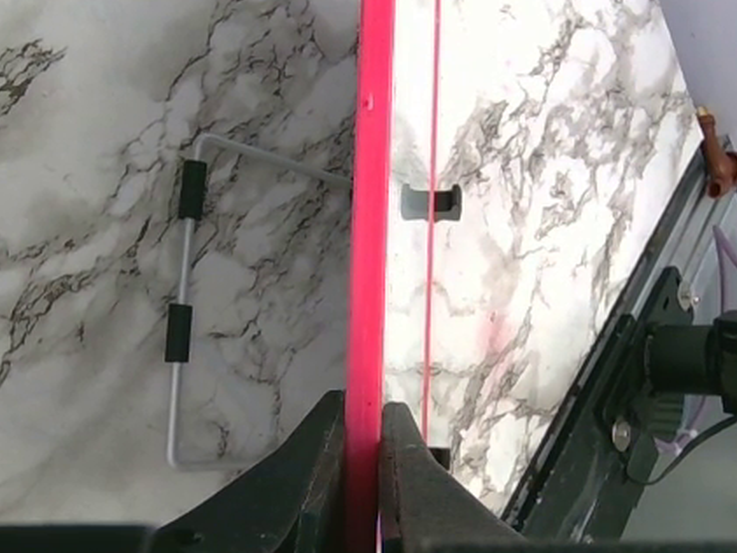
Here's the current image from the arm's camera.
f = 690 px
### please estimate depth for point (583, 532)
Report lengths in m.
0.531 m

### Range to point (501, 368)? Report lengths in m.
0.474 m

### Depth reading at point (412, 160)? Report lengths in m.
0.426 m

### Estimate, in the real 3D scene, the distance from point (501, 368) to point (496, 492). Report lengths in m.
0.086 m

